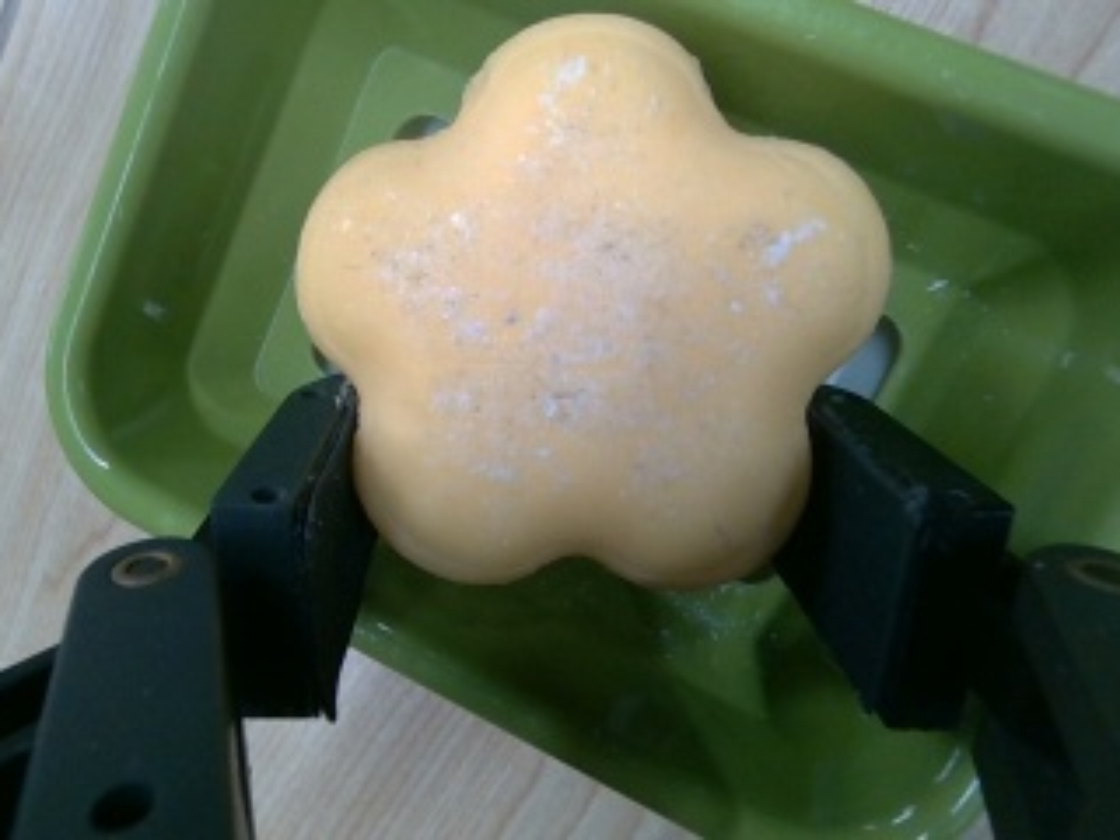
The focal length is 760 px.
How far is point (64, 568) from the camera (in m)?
0.146
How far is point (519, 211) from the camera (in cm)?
6.7
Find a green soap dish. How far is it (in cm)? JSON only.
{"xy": [1058, 201], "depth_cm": 8.4}
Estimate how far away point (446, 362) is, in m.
0.068
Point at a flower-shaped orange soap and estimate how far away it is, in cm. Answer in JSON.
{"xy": [593, 267], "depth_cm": 6.6}
